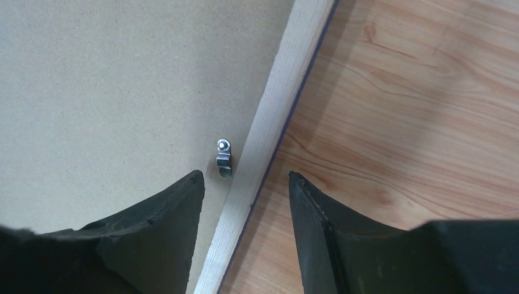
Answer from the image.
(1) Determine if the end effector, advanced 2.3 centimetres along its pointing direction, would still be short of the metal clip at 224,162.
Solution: no
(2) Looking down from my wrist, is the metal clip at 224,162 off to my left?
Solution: yes
